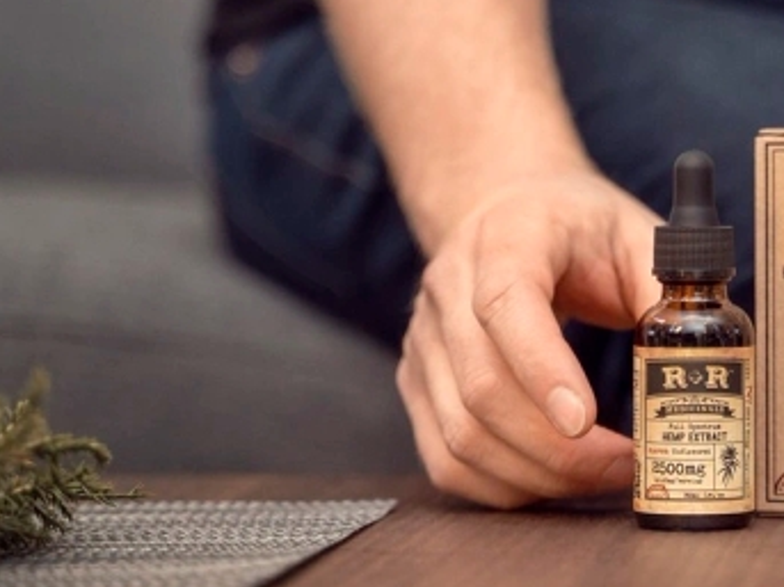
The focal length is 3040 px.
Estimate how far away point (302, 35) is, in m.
1.203
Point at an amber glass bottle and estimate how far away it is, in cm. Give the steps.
Location: (696, 371)
Opposite edges: (696, 151), (696, 531)
Apparent size = 531 - 151 = 380 px
True size ~ 10.3 cm
Depth = focal length * true size / apparent size = 3040 * 10.3 / 380 = 82.4 cm
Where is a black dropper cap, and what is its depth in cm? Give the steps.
Location: (693, 227)
Opposite edges: (691, 151), (696, 282)
Apparent size = sqrt((696 - 691)**2 + (282 - 151)**2) = 131 px
True size ~ 3.5 cm
Depth = focal length * true size / apparent size = 3040 * 3.5 / 131 = 81.2 cm
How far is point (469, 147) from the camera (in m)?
0.956
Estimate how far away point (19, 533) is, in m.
0.782
